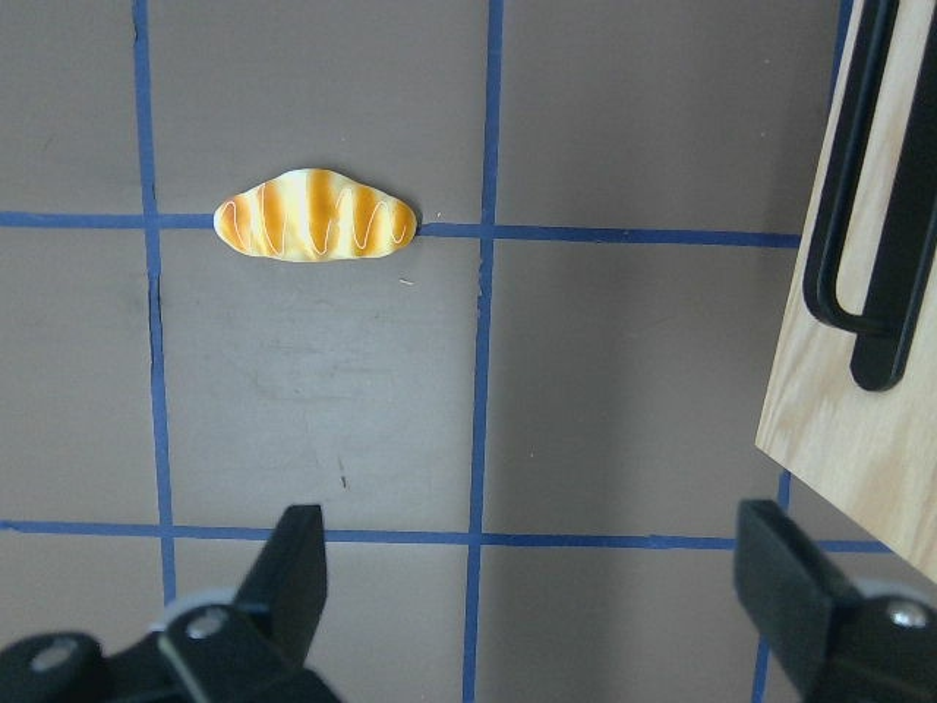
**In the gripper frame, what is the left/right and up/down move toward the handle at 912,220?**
right 6.3 inches, up 2.6 inches

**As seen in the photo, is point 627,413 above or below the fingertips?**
above

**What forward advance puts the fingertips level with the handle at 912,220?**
5.4 inches

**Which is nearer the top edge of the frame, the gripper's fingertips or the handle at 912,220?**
the handle at 912,220

